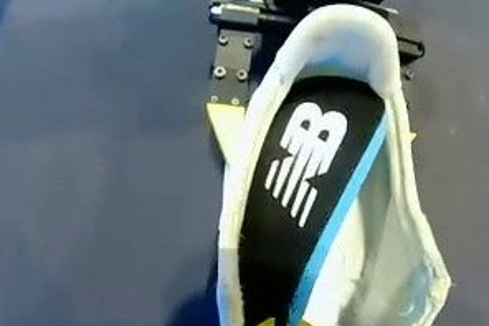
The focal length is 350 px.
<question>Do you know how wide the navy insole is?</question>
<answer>0.037 metres.</answer>
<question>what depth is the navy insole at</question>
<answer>0.130 metres.</answer>
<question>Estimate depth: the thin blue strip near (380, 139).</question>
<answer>0.129 metres.</answer>
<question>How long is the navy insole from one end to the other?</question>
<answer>0.098 metres.</answer>
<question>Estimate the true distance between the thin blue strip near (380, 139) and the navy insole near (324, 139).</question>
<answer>0.022 metres.</answer>
